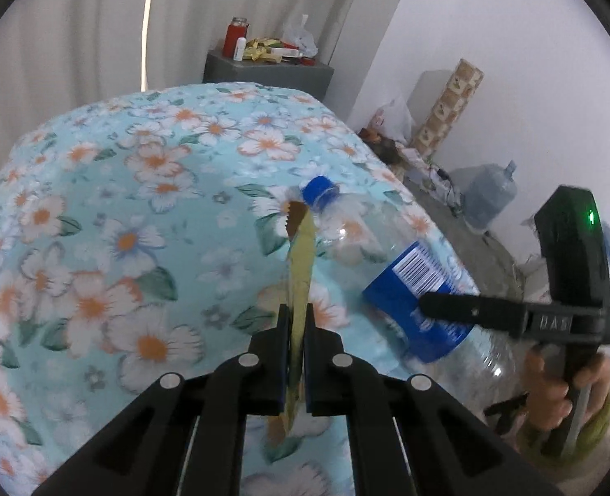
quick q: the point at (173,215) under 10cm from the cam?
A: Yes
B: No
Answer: B
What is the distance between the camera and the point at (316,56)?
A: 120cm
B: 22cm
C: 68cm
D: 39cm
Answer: A
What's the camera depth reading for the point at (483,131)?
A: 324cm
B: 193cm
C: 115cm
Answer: C
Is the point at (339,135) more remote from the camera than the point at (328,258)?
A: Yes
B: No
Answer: A
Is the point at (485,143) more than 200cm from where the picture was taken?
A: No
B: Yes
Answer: A
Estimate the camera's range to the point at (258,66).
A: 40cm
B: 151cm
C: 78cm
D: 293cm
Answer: C
